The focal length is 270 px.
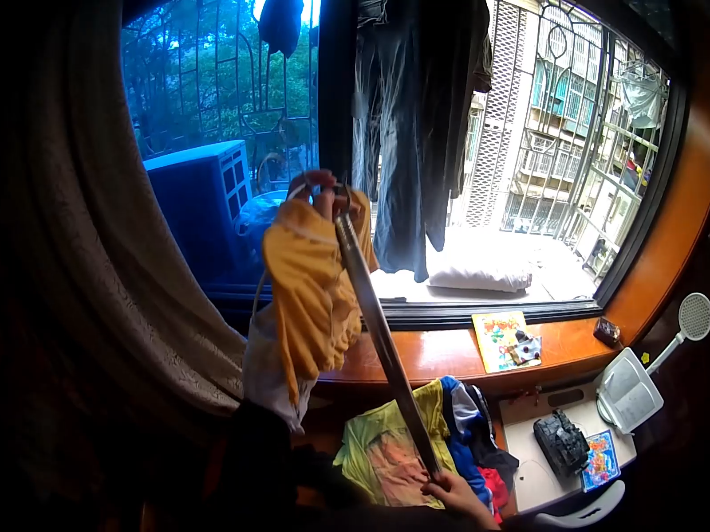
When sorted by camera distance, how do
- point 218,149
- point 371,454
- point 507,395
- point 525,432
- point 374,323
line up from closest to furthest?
1. point 374,323
2. point 371,454
3. point 525,432
4. point 507,395
5. point 218,149

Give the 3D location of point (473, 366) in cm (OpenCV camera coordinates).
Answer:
(35.0, 30.1, 72.2)

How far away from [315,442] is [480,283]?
2.619 feet

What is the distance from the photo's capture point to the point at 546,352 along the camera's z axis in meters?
0.721

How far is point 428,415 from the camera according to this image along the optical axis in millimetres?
613

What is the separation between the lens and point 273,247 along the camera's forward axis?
0.203 metres

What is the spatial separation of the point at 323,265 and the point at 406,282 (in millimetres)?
752

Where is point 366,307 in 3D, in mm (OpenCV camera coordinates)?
(13, 50, 328)

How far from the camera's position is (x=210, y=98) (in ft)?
14.519

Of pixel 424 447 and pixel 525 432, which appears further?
pixel 525 432

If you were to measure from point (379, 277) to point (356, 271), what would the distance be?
669 millimetres

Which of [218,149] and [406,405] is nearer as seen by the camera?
[406,405]

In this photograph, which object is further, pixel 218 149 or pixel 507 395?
pixel 218 149

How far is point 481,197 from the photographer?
7912 millimetres

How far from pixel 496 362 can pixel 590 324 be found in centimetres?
52.1

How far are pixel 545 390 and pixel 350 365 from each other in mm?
722

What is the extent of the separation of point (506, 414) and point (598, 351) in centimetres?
45.6

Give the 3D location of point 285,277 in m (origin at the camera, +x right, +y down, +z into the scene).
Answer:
(-0.055, 0.009, 0.209)

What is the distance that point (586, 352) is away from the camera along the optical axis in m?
0.697

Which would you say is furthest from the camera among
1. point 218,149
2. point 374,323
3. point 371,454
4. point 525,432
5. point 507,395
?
point 218,149

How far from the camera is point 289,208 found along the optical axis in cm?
22.5

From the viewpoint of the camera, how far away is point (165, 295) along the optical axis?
47.4cm

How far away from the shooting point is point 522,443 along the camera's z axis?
617 millimetres
